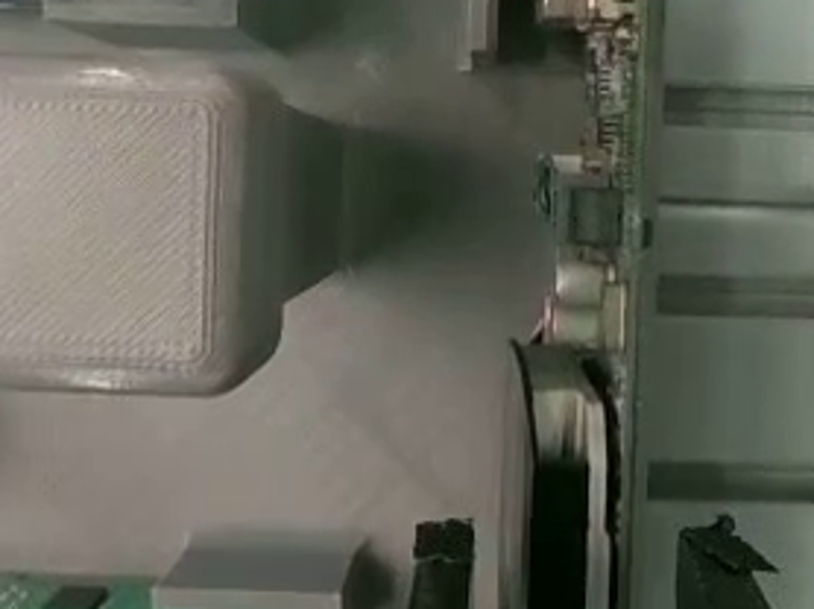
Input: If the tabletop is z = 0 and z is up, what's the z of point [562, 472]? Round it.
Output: about 8 centimetres
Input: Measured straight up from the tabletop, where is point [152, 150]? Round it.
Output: about 14 centimetres
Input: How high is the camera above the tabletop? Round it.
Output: about 24 centimetres
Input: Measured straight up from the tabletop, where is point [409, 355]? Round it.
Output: about 0 centimetres
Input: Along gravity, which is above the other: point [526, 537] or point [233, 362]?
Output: point [233, 362]
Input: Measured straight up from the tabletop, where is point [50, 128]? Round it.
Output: about 14 centimetres
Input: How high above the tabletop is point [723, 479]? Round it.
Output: about 0 centimetres
